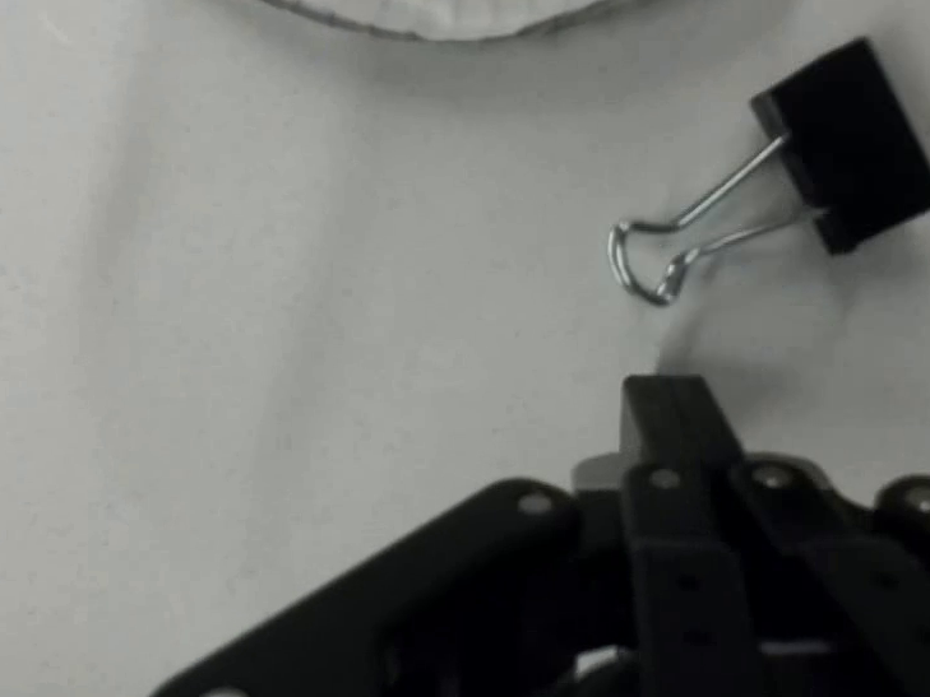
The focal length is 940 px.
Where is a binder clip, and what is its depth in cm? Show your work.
Position in the image: (845, 145)
Opposite edges: (612, 269), (906, 118)
Apparent size = sqrt((906 - 612)^2 + (269 - 118)^2) = 331 px
Physical size: about 5.7 cm
Depth = focal length * physical size / apparent size = 940 * 5.7 / 331 = 16.2 cm
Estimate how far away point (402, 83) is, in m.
0.167
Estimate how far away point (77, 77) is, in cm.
16.4
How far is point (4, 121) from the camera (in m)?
0.165
